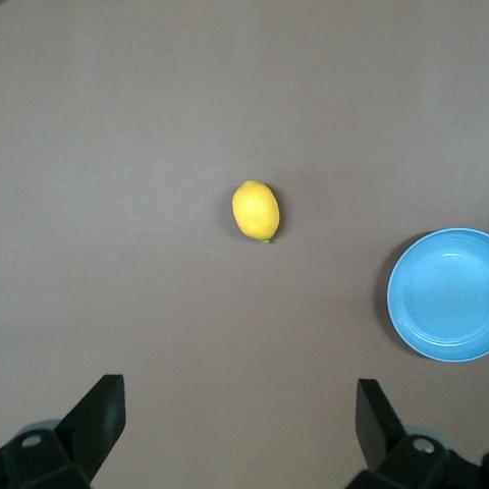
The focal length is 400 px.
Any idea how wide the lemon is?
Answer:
63 millimeters
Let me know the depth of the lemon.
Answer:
546 millimeters
